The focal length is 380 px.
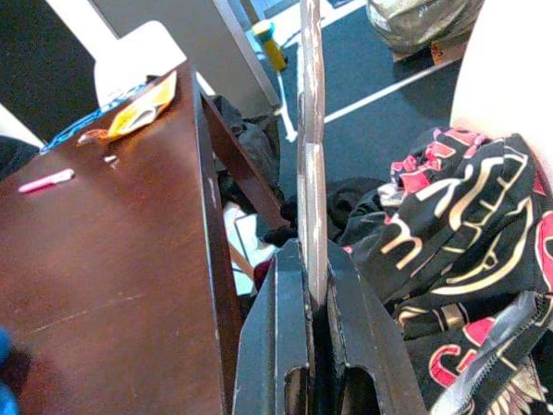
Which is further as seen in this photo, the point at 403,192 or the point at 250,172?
the point at 250,172

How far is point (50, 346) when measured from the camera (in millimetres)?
260

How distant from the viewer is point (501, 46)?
304mm

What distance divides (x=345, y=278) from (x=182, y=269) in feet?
0.60

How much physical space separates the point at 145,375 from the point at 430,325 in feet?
0.74

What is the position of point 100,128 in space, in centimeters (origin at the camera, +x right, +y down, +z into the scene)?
(-31.5, -14.2, 66.7)

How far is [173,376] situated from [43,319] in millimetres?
163

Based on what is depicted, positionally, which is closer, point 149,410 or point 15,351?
point 149,410

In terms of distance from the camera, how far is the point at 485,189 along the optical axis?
0.30 meters

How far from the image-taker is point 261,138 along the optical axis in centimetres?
89.9

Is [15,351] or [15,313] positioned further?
[15,313]

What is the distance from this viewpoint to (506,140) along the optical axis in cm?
32.1

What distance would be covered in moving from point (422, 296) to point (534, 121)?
0.523 ft

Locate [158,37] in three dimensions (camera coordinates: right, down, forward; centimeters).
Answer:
(-30.0, -43.3, 94.5)

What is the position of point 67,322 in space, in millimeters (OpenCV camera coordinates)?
(-149, 82, 270)

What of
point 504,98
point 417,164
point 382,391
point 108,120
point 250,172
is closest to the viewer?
point 382,391

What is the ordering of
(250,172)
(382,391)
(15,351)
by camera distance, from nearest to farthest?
(382,391), (15,351), (250,172)

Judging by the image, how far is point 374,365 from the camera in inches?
2.54

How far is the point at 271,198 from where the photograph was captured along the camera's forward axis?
0.82 meters

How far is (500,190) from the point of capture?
0.30 meters

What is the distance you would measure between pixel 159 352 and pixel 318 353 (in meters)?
0.16

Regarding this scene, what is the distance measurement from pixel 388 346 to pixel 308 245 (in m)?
0.03

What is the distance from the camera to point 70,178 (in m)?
0.54
